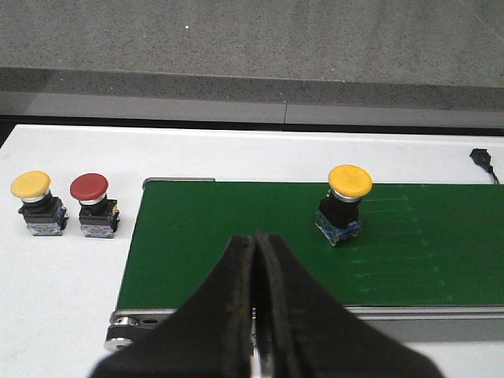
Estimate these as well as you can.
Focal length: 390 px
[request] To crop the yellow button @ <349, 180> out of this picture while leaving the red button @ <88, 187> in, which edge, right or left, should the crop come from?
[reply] right
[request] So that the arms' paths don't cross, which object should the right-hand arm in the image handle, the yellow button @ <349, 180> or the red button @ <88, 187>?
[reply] the yellow button
